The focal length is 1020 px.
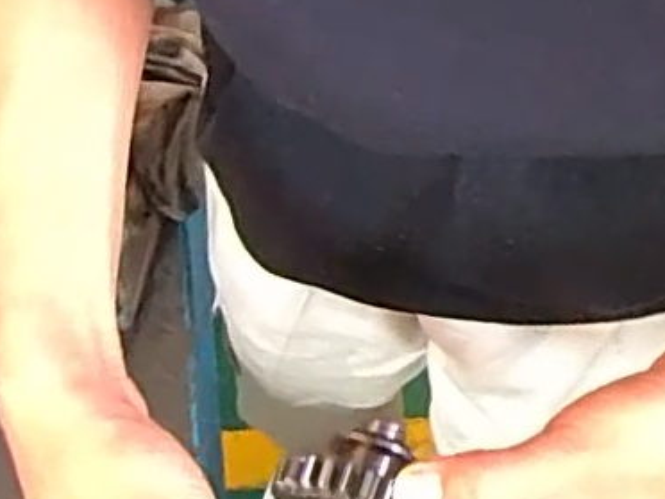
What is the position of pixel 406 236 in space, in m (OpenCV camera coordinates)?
(0.034, -0.005, 0.478)

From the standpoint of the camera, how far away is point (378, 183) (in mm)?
441

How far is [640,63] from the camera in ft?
1.174

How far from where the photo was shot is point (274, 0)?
1.085 feet

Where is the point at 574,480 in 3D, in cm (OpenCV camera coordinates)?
(7.4, 7.1, 31.3)

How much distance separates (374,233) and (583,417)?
0.178m

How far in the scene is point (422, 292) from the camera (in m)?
0.514

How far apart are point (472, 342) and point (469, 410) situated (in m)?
0.096

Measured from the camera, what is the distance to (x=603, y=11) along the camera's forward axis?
336 mm

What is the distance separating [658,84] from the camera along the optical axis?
0.367 meters

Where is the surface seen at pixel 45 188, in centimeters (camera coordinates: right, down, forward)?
(-10.2, -2.1, 35.6)

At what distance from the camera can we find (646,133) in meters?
0.391

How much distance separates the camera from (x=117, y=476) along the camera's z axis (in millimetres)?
317

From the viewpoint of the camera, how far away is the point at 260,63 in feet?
1.172
